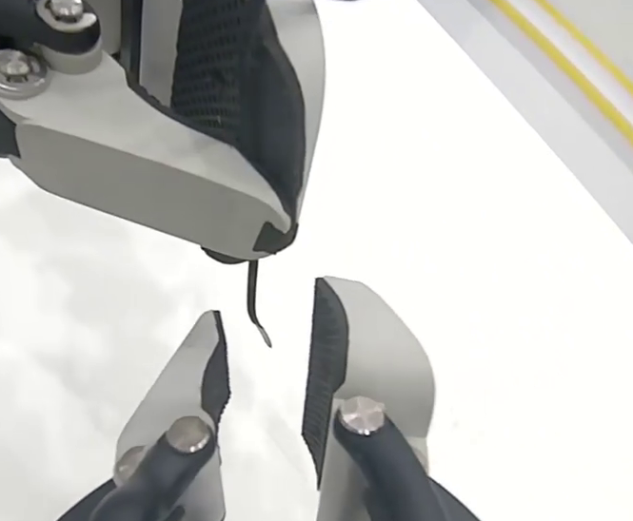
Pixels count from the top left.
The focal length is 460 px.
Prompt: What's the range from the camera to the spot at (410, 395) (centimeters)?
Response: 9.1 cm

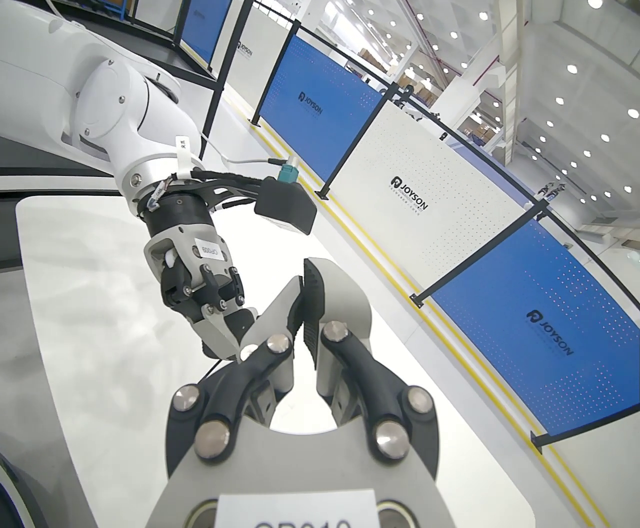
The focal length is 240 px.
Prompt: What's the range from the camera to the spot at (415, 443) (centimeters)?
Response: 5.7 cm

